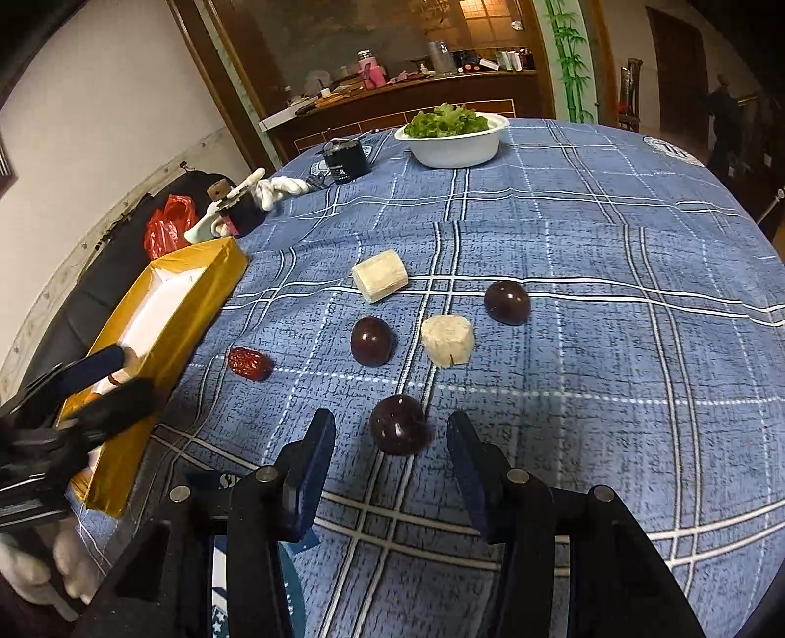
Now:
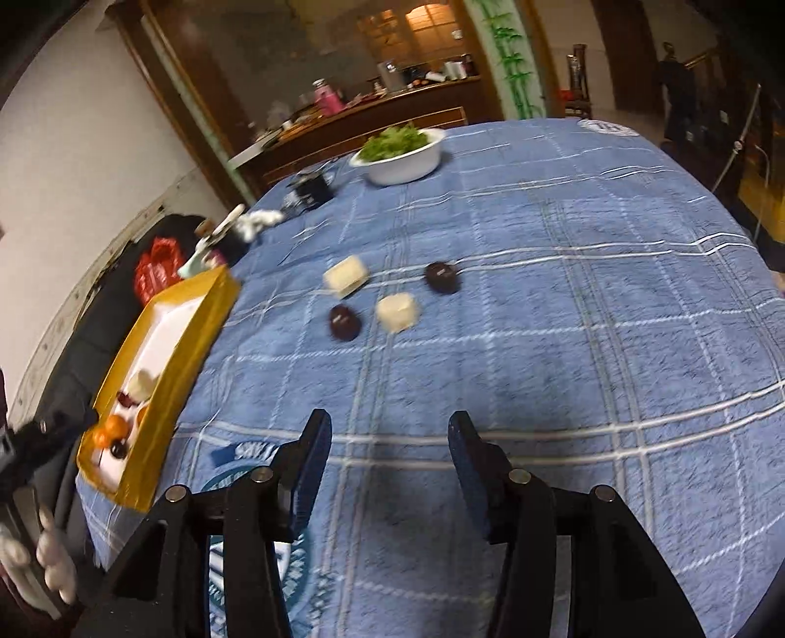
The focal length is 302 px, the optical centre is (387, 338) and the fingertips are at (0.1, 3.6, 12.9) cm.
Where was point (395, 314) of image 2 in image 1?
[445, 344]
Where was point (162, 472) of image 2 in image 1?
[136, 481]
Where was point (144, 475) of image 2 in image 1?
[118, 477]
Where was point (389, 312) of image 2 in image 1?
[437, 339]
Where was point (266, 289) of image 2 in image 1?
[276, 273]
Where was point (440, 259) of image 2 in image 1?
[502, 274]
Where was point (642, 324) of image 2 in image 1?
[720, 405]
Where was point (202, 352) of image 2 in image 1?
[194, 337]
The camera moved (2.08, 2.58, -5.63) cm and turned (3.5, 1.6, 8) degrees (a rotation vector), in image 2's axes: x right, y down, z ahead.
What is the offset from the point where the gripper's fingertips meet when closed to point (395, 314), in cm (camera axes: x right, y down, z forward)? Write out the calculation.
In image 1: (445, 344)
Lens distortion: small
With the camera's turn undone = (445, 344) rotated by (-3.5, -1.6, -8) degrees = (438, 355)
Shift in x = 438 - 395 = 43 px
Pixels from centre = 438 - 387 = 51 px
Depth = (focal length · move right - pixels from centre · move ahead) / shift = (302 · 2.08 - 51 · (-5.63)) / 43 = (628.16 - (-287.13)) / 43 = 915.29 / 43 = 21.3 cm
Right of the camera = (x - centre x) · depth / focal length = (395 - 387) · 21.3 / 302 = 0.6 cm
Down from the camera = (y - centre y) · depth / focal length = (314 - 338) · 21.3 / 302 = -1.7 cm
From the fingertips = (right, down, depth) - fingertips = (0.6, -1.7, 21.3) - (0.1, 3.6, 12.9) = (0.5, -5.3, 8.4) cm
Between the fingers? no
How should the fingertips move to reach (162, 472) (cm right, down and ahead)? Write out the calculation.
In image 1: (136, 481)
Lens distortion: too large to triangulate
Estimated depth ≈ 20.9 cm
Right of the camera ≈ -21.7 cm
Down from the camera ≈ 12.9 cm
From the fingertips = (right, down, depth) - fingertips = (-21.7, 12.9, 20.9) - (0.1, 3.6, 12.9) = (-21.8, 9.3, 8.0) cm
Between the fingers? no
